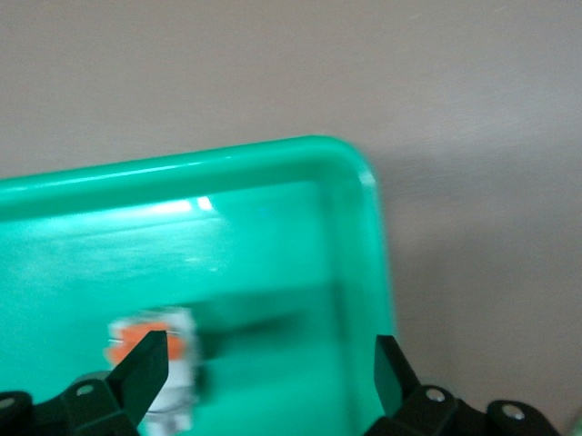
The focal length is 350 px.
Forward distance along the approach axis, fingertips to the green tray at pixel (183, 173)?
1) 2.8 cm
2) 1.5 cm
2)
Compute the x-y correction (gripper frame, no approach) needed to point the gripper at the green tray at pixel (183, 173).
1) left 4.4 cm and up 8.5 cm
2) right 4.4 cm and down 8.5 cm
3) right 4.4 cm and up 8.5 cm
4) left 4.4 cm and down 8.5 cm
1)
